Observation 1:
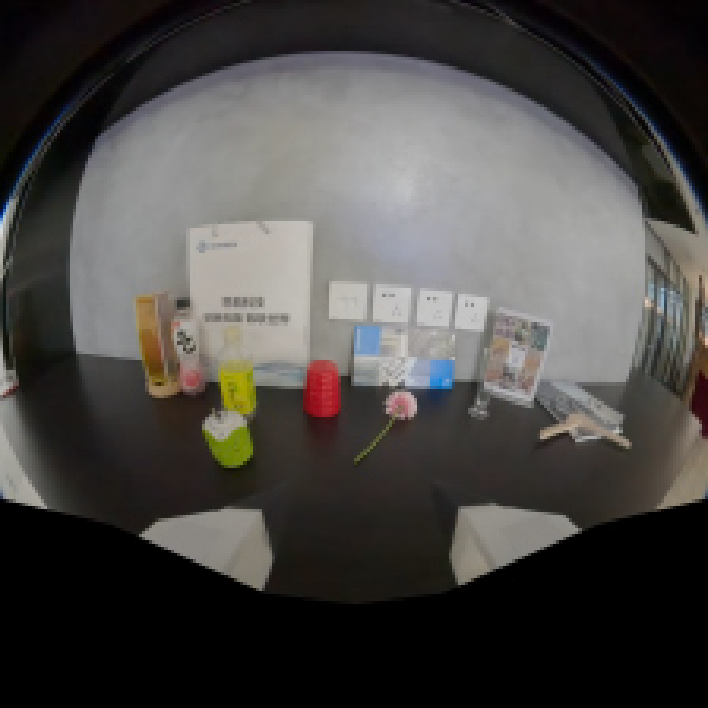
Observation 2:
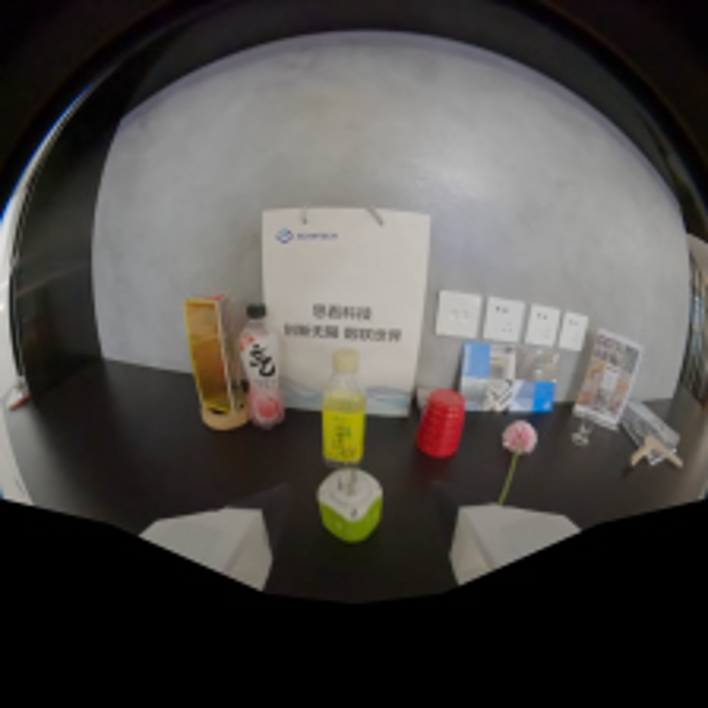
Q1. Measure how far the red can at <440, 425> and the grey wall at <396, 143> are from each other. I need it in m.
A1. 0.50 meters.

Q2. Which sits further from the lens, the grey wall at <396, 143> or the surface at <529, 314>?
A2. The surface at <529, 314>.

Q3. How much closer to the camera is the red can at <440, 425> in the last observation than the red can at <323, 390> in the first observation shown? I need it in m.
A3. 0.11 meters.

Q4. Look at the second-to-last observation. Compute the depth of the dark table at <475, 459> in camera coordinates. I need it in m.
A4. 0.41 meters.

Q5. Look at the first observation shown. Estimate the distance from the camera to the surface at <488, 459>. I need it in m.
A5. 0.40 meters.

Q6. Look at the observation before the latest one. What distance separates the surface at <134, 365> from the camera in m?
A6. 0.63 meters.

